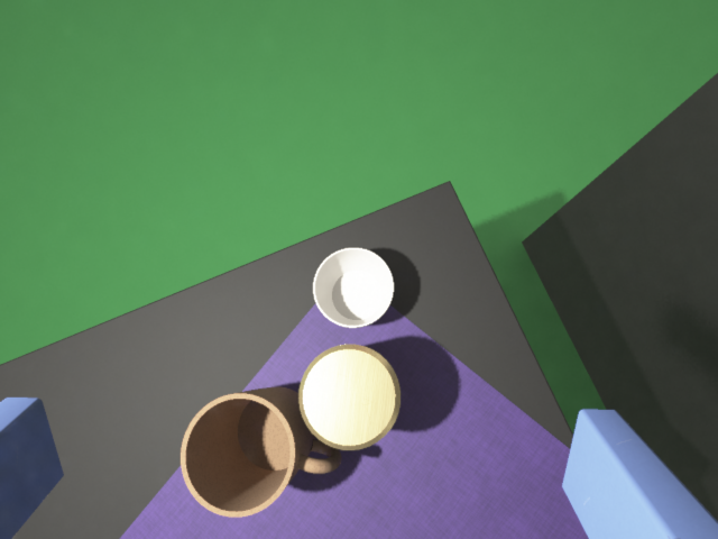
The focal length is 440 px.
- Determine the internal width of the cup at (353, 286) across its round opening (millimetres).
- 68 mm
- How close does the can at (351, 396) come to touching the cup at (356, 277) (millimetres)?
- 16 mm
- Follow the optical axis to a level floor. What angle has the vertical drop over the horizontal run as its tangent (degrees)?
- 78°
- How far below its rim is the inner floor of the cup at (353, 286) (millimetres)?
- 50 mm
